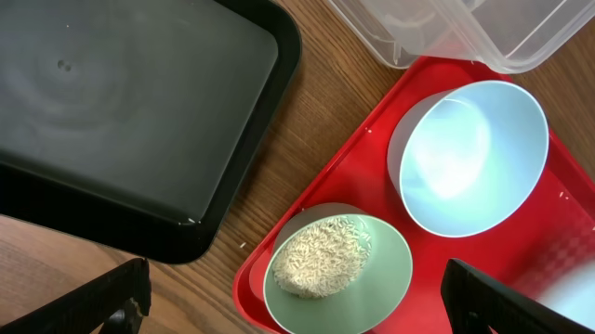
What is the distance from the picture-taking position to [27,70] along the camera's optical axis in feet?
0.639

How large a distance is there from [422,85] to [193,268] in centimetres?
24.5

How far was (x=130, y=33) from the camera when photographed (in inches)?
7.78

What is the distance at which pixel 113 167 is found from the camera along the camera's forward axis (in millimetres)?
223

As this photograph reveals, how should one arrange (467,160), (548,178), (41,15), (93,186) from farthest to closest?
(548,178), (467,160), (93,186), (41,15)

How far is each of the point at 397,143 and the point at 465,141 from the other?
0.076 metres

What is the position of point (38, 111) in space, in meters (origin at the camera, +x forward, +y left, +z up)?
(0.203, 0.177, 0.038)

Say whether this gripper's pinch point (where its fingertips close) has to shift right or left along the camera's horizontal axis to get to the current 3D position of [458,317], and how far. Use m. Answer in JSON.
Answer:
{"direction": "right", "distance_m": 0.047}

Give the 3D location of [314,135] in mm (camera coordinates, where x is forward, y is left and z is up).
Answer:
(243, -13, 26)

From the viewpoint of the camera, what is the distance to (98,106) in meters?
0.208

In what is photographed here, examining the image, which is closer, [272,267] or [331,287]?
[272,267]

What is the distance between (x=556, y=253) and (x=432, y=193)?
18.5 cm

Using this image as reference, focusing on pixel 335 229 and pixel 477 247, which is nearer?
pixel 335 229

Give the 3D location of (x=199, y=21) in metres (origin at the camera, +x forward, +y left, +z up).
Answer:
(0.202, 0.067, 0.099)

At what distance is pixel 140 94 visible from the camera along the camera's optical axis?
8.27 inches

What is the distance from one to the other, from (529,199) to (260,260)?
0.883ft

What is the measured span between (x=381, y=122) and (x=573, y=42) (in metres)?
0.182

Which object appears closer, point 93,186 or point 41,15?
point 41,15

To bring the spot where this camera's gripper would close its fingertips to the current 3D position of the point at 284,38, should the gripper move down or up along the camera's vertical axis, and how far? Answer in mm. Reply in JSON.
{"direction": "up", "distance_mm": 119}

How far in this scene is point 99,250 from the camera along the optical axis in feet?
0.794

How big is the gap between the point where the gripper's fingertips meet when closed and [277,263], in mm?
163

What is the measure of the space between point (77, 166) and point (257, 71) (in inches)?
5.85

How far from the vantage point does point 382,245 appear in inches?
10.49

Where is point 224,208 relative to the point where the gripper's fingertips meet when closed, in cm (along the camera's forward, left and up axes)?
(11.5, 5.1, 0.6)

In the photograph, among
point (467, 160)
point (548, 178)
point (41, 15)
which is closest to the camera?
point (41, 15)

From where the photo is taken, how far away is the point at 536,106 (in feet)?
0.688

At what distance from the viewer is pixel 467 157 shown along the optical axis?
0.266 metres
